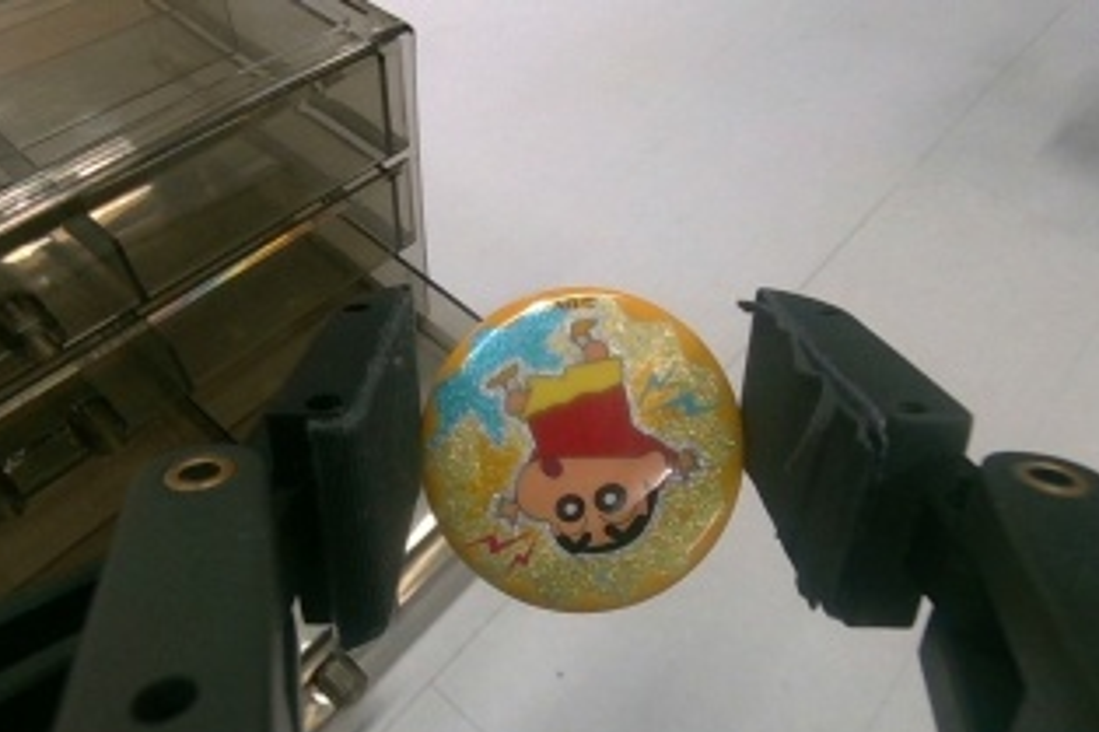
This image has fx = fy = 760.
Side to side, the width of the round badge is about 4.0 centimeters.
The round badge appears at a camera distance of 9.4 centimeters.
